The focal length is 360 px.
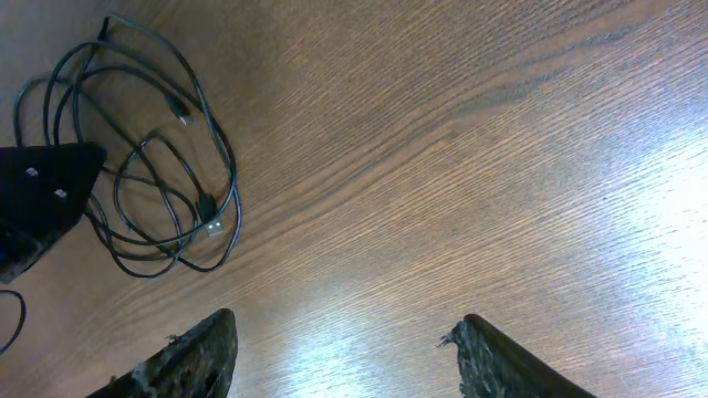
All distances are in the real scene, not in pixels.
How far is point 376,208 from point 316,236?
0.053 metres

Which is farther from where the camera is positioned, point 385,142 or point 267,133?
point 267,133

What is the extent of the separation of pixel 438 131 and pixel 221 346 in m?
0.180

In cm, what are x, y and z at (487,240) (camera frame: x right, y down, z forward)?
(9.0, 2.8, 23.7)

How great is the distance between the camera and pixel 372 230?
258 mm

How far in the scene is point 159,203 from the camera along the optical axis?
0.307 meters

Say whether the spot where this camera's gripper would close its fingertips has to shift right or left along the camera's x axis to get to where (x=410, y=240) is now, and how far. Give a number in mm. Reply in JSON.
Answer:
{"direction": "right", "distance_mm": 42}

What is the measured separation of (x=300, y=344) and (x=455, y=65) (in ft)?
0.831

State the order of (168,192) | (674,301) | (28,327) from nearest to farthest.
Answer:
(674,301), (168,192), (28,327)

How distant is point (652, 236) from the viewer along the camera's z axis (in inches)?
8.21

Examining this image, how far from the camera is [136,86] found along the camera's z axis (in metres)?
0.277

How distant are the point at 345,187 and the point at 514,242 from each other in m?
0.118

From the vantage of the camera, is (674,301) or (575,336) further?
(575,336)

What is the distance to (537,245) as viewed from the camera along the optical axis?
22.9 centimetres

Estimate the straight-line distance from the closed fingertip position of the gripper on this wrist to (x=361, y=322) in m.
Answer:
0.203

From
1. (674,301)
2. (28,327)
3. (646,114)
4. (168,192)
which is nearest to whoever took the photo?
(646,114)

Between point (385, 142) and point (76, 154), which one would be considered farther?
point (76, 154)

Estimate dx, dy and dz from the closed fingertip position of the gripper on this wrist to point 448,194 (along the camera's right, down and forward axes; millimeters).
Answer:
(64, -37, 139)

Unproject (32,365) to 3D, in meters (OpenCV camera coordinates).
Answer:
(-0.407, 0.215, 0.456)

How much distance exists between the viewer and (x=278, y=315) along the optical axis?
309mm

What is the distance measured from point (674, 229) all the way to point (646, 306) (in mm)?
53

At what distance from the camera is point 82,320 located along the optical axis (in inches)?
15.56

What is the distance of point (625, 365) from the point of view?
238 mm

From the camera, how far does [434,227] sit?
9.62 inches

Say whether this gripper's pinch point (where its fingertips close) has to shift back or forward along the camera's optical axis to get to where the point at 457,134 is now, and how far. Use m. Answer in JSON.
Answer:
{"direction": "forward", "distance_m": 0.126}

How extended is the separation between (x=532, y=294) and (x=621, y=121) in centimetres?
11.9

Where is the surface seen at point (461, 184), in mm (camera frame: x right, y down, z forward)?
(71, -9, 230)
